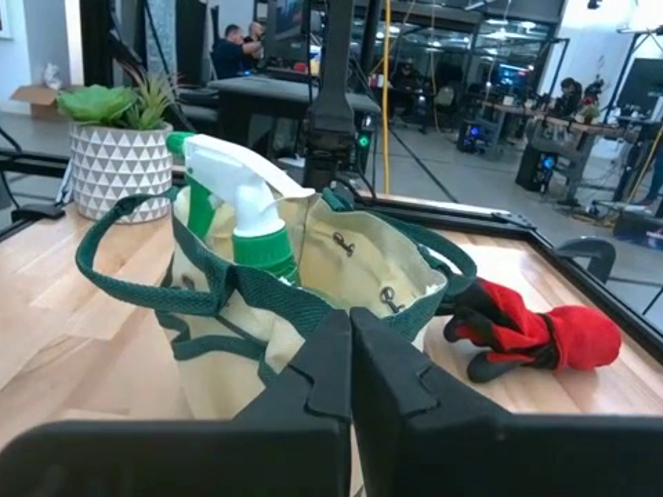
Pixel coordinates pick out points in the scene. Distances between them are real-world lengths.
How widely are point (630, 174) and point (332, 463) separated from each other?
5548 millimetres

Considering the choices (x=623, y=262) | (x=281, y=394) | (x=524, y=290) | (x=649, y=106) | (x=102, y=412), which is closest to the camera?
(x=281, y=394)

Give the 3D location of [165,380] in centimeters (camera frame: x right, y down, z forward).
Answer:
(-12.6, 9.9, 32.8)

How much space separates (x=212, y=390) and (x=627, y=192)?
5455 mm

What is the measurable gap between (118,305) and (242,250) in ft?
0.801

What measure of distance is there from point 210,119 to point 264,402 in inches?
47.86

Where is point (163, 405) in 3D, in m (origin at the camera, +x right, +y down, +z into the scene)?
(-0.118, 0.110, 0.305)

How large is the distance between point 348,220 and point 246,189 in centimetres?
9.9

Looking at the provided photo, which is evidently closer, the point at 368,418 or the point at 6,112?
the point at 368,418

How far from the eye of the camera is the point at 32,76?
5113mm

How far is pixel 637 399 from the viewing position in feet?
1.335

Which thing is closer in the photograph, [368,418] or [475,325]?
[368,418]

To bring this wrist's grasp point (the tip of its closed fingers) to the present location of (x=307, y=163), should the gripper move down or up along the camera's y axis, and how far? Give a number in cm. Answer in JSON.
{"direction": "up", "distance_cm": 15.9}

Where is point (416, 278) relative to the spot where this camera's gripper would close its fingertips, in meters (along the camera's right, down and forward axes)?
(0.043, -0.002, 0.146)

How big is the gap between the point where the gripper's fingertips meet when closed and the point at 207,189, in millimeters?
159

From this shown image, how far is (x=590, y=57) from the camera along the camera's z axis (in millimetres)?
5055

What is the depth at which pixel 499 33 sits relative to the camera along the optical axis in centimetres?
542.9

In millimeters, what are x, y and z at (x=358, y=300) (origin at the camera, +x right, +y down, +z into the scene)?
(17, 33, 289)

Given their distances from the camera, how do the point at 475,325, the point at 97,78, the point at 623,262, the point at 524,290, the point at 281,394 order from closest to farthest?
the point at 281,394 < the point at 475,325 < the point at 524,290 < the point at 97,78 < the point at 623,262

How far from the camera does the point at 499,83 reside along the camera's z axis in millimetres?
5601

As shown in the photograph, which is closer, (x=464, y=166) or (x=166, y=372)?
(x=166, y=372)

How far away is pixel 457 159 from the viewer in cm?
606.0

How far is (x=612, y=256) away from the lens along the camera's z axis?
685mm

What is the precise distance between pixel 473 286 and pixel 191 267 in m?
0.250

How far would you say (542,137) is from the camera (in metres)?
5.501

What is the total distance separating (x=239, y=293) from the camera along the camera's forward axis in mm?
204

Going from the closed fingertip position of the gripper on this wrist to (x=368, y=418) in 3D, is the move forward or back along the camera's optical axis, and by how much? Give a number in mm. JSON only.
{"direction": "back", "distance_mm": 27}
